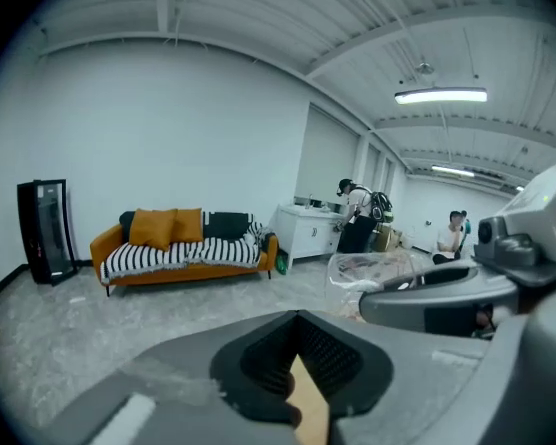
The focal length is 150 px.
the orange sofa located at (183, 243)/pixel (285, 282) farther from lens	pixel (285, 282)
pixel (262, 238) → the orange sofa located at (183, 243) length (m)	0.78
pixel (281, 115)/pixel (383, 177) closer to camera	pixel (281, 115)
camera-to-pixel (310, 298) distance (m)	1.34
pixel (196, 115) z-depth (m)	1.37
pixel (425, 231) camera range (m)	3.43
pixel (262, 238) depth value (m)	1.51
